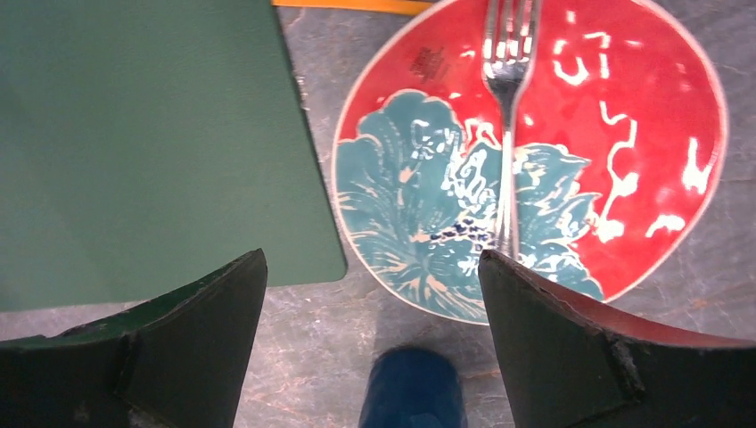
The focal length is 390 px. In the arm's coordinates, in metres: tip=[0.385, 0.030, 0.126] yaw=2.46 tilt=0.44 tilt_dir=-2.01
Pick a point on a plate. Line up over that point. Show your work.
Plate: at (620, 138)
Spot straight below the gripper: (391, 168)
Error right in the image ≈ 0.131 m
Error up in the image ≈ 0.024 m
Image right, in the arm's axes = (cos(yaw), sin(yaw)) = (cos(2.46), sin(2.46)) = (-0.777, 0.630)
Image up, in the arm's axes = (-sin(yaw), cos(yaw)) = (-0.630, -0.777)
Move = error right × image right + error up × image up = 0.131 × (-0.777, 0.630) + 0.024 × (-0.630, -0.777) = (-0.117, 0.064) m
Target = tip + move = (0.385, 0.030) + (-0.117, 0.064) = (0.268, 0.094) m
Length of the move = √((-0.117)² + 0.064²) = 0.133 m
Lined up to begin with (within 0.02 m)? 0.133 ≥ 0.02, so no
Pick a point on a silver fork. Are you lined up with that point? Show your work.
Silver fork: at (510, 30)
Spot straight below the gripper: (391, 168)
Error right in the image ≈ 0.059 m
Error up in the image ≈ 0.078 m
Image right, in the arm's axes = (cos(yaw), sin(yaw)) = (cos(2.46), sin(2.46)) = (-0.777, 0.630)
Image up, in the arm's axes = (-sin(yaw), cos(yaw)) = (-0.630, -0.777)
Move = error right × image right + error up × image up = 0.059 × (-0.777, 0.630) + 0.078 × (-0.630, -0.777) = (-0.095, -0.023) m
Target = tip + move = (0.385, 0.030) + (-0.095, -0.023) = (0.290, 0.007) m
Length of the move = √((-0.095)² + (-0.023)²) = 0.098 m
Lined up (within 0.02 m)? 0.098 ≥ 0.02, so no
